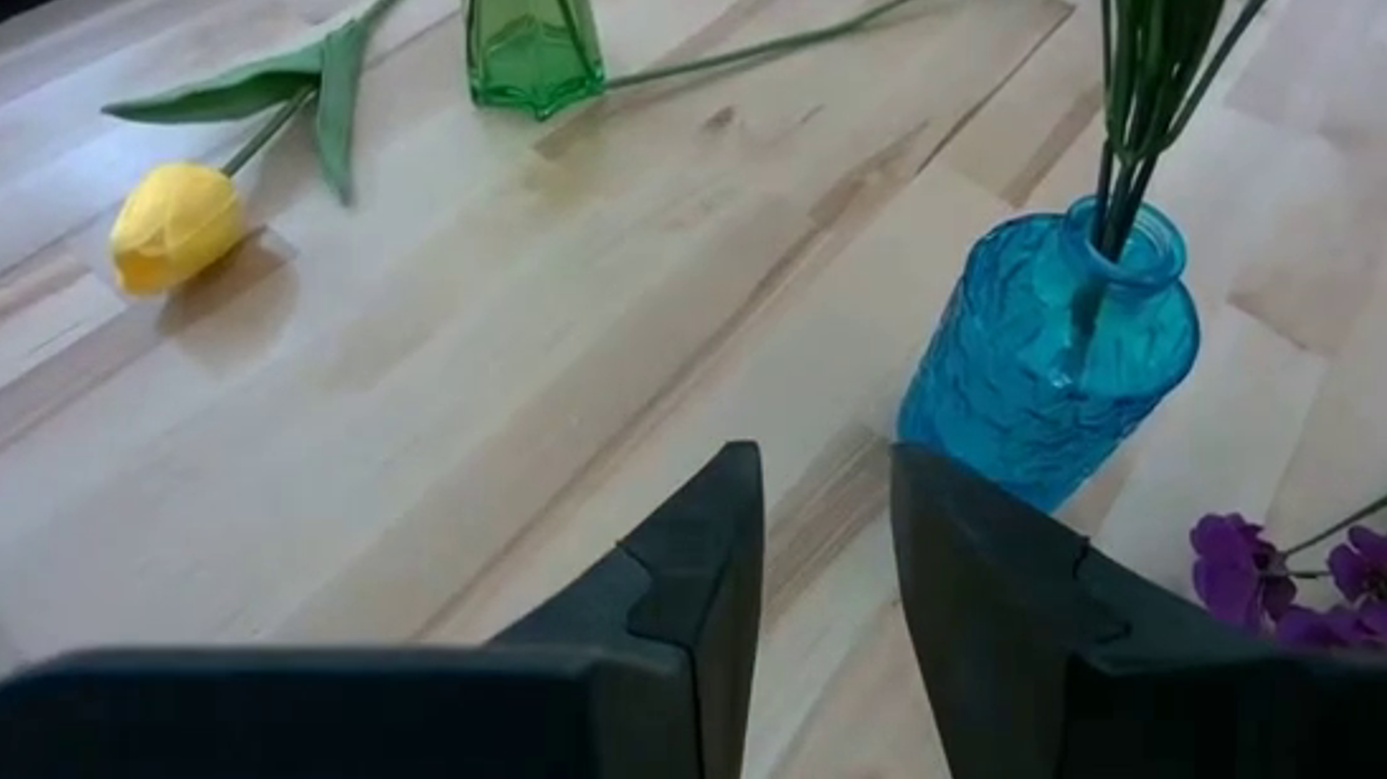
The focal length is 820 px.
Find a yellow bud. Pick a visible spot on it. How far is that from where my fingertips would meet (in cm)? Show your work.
Where the fingertips would meet: at (831, 476), depth ≈ 11.0 cm
Yellow bud: at (176, 232), depth ≈ 26.9 cm
Ahead = object depth - fingertip depth = 26.9 - 11.0 = 15.9 cm
Right of the fingertips ≈ -20.2 cm
Down from the fingertips ≈ -5.2 cm
Distance = √(ahead² + right² + down²) = √(15.9² + (-20.2)² + (-5.2)²) = 26.2 cm
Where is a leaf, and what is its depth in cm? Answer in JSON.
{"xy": [226, 97], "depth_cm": 31.4}
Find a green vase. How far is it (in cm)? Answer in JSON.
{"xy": [536, 72], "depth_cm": 34.3}
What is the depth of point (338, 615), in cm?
23.1
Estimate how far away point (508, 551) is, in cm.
24.5
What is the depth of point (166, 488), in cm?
24.6
